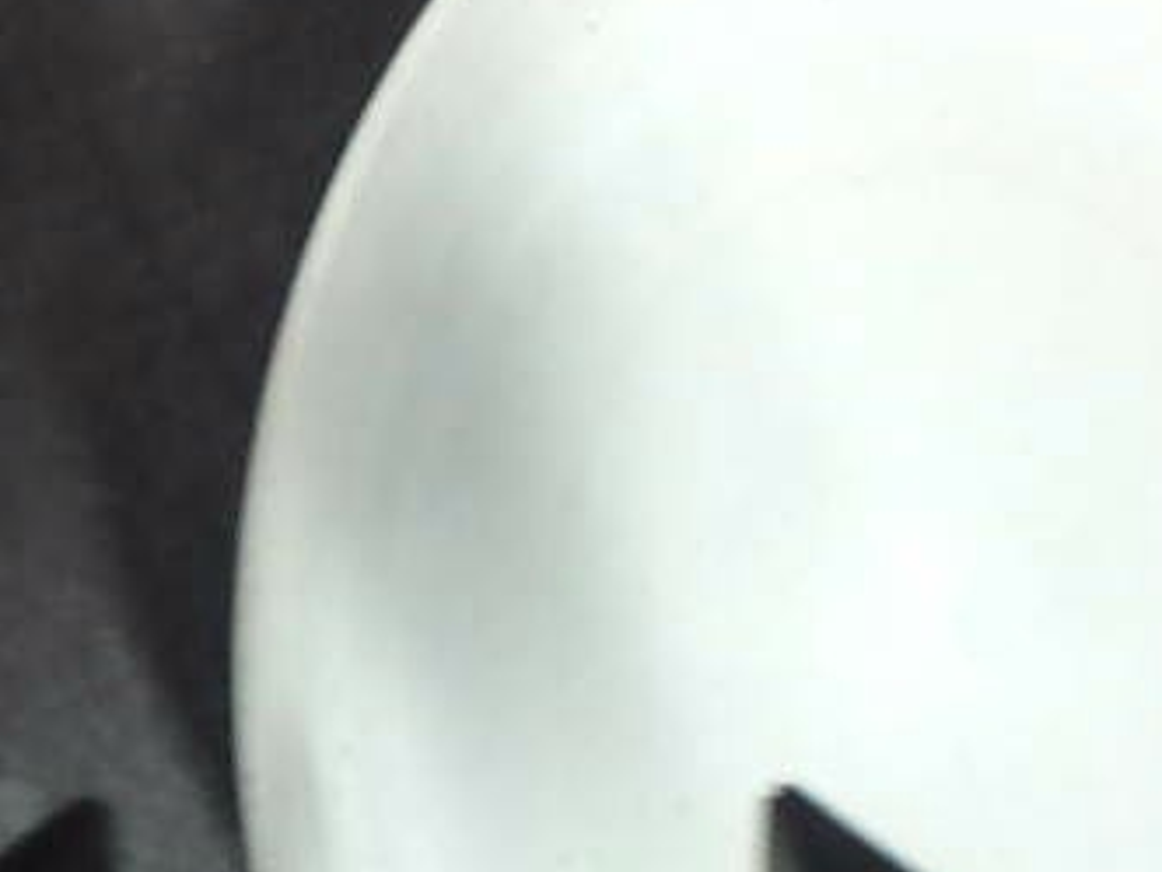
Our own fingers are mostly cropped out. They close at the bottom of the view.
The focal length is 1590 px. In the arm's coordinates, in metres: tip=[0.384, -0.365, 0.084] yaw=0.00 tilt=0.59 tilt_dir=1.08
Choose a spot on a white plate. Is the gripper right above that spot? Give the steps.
White plate: at (908, 421)
Going straight down, the gripper lands at: (350, 814)
Error right in the picture ≈ 0.075 m
Error up in the picture ≈ 0.044 m
Picture right, in the arm's axes = (cos(yaw), sin(yaw)) = (cos(0.00), sin(0.00)) = (1.000, 0.000)
Picture up, in the arm's axes = (-sin(yaw), cos(yaw)) = (0.000, 1.000)
Move = error right × picture right + error up × picture up = 0.075 × (1.000, 0.000) + 0.044 × (0.000, 1.000) = (0.075, 0.044) m
Target = tip + move = (0.384, -0.365) + (0.075, 0.044) = (0.459, -0.321) m
Length of the move = √(0.075² + 0.044²) = 0.087 m
Lined up (within 0.02 m)? 0.087 ≥ 0.02, so no
